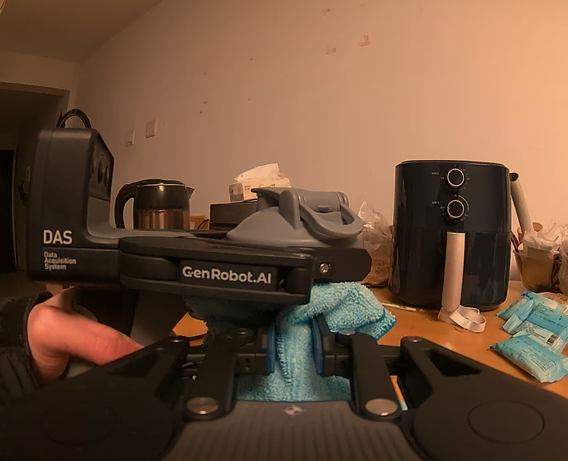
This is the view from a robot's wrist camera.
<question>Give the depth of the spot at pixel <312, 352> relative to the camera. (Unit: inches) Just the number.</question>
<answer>4.4</answer>
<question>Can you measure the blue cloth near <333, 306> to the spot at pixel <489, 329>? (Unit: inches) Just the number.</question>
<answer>18.0</answer>
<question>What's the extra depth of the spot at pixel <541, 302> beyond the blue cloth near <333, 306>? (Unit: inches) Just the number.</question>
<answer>9.7</answer>
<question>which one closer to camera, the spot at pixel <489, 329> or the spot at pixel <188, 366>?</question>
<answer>spot at pixel <188, 366></answer>
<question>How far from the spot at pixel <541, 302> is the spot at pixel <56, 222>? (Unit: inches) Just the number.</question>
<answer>24.5</answer>
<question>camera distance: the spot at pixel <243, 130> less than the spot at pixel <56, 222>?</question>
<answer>nope</answer>
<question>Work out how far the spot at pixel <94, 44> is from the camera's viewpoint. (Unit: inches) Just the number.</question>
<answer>74.3</answer>
